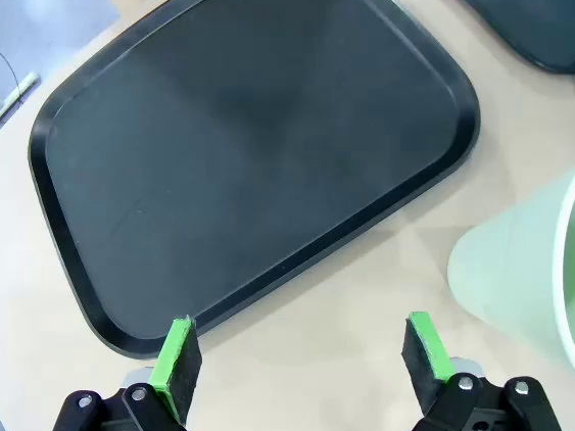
Locate a tumbler and estimate the distance from the camera (cm). Answer: (553, 272), 8.5 cm
Guess how far the point at (238, 102) is from the lens. Answer: It's roughly 27.3 cm from the lens.
How far off is the point at (72, 226) from whoever took this picture? Answer: Roughly 28.1 cm.
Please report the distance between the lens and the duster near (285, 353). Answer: No duster in view, so I can't say.
